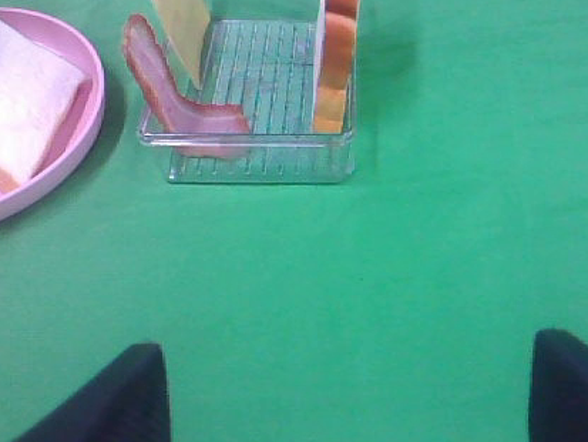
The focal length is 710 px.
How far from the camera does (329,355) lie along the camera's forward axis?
1.272 ft

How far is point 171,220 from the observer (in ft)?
1.48

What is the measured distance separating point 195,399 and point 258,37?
294 millimetres

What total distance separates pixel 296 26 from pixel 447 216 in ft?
0.70

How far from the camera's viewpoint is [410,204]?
1.465 feet

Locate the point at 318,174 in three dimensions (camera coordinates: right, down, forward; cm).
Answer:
(1.6, -3.0, 46.2)

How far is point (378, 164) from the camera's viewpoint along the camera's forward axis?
1.538 ft

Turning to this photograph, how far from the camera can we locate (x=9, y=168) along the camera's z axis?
0.47m

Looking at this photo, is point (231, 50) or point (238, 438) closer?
point (238, 438)

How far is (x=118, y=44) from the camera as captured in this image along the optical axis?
55.9 centimetres

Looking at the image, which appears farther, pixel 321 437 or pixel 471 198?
pixel 471 198

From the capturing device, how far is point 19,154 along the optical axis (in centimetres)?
47.4

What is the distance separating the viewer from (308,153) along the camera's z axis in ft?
1.49

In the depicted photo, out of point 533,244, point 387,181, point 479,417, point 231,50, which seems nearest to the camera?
point 479,417

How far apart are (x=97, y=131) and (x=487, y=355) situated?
29.0cm

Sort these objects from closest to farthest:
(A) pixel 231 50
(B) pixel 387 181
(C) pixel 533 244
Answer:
(C) pixel 533 244 < (B) pixel 387 181 < (A) pixel 231 50

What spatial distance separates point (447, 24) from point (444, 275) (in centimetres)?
23.3

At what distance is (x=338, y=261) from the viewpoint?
0.42m

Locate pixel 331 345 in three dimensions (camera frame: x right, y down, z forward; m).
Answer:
(0.020, 0.068, 0.391)

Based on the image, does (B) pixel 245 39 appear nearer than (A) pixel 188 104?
No

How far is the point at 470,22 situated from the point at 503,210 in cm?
18.8

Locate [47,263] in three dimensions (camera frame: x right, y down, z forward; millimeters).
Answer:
(-146, 25, 439)

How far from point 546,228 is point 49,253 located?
0.30 meters
